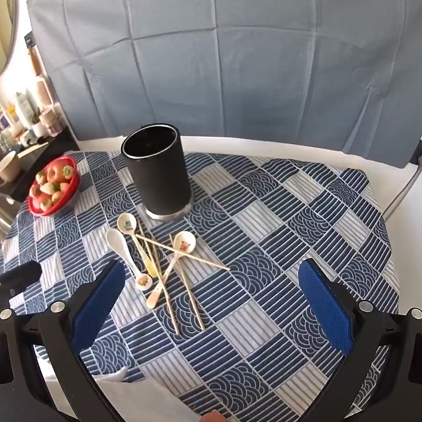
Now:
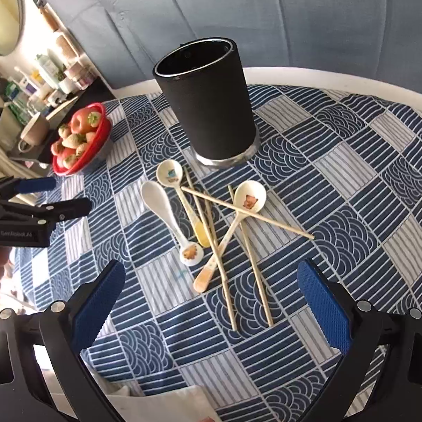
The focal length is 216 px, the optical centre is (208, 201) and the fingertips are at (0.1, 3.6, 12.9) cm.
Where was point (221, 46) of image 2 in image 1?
[169, 132]
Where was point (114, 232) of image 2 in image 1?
[83, 266]
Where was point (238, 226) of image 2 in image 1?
[176, 262]
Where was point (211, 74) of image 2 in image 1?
[162, 158]
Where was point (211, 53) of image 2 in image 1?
[162, 136]
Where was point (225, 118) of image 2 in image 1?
[167, 187]
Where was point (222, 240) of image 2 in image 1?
[165, 272]
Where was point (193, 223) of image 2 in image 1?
[144, 260]
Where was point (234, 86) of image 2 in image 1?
[174, 166]
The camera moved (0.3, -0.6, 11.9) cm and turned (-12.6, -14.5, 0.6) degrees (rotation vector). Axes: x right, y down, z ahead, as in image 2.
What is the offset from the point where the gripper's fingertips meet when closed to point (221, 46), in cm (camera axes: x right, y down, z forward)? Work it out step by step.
In image 1: (169, 132)
Lens distortion: too large to triangulate
Estimated depth ~ 22.8 cm
Right of the camera ~ 1.6 cm
Down from the camera ~ -20.2 cm
Offset = (right, down, depth) - fingertips = (1.6, -20.2, 22.8) - (0.1, 3.6, 12.9) = (1.5, -23.8, 9.9) cm
Would the fingertips close on that exact spot? no
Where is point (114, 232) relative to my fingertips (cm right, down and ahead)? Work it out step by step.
In image 1: (83, 266)
Lens distortion: too large to triangulate
Estimated depth ~ 32.7 cm
Right of the camera ~ -15.5 cm
Down from the camera ~ 5.2 cm
Offset = (right, down, depth) - fingertips = (-15.5, 5.2, 32.7) - (0.1, 3.6, 12.9) = (-15.6, 1.6, 19.8) cm
Would the fingertips close on that exact spot? no
